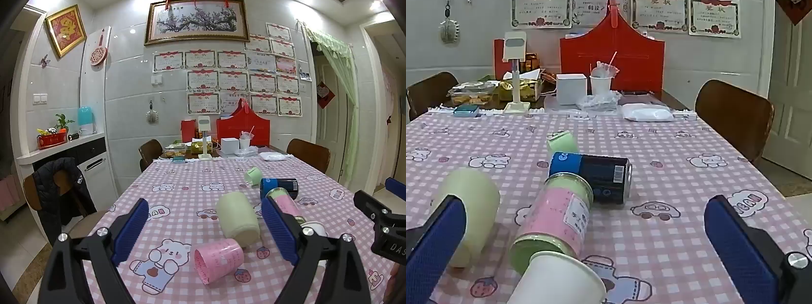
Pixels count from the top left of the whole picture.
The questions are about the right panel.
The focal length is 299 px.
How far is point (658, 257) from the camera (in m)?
0.308
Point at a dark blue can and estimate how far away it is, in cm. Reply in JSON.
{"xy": [593, 177], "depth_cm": 39.9}
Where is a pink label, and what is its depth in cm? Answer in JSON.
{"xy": [554, 220], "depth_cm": 27.6}
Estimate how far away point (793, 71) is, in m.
1.880
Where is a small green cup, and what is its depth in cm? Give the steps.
Position in the image: (562, 144)
Edges: (547, 145), (575, 140)
Size in pixels = √((575 - 547)² + (145 - 140)²) = 28 px
True size ≈ 5.1 cm
Depth = focal length × true size / size in pixels = 299 × 5.1 / 28 = 54.5 cm
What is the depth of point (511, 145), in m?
0.623
